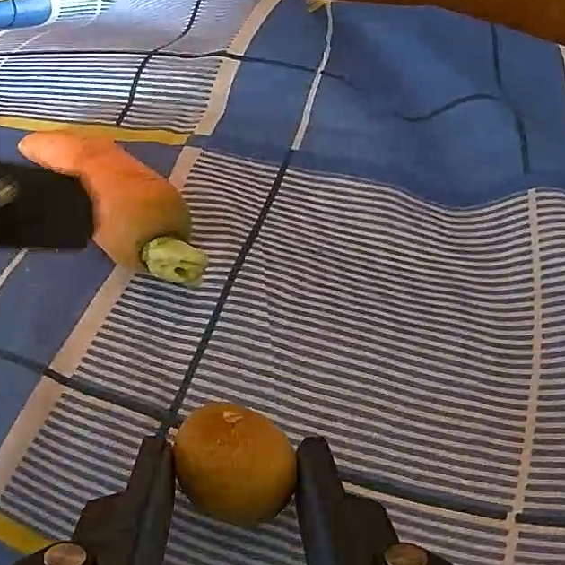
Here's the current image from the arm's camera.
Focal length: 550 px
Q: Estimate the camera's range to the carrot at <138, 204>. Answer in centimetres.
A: 16.0
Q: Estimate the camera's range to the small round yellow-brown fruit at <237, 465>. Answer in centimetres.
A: 10.8
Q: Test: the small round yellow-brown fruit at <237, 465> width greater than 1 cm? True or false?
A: true
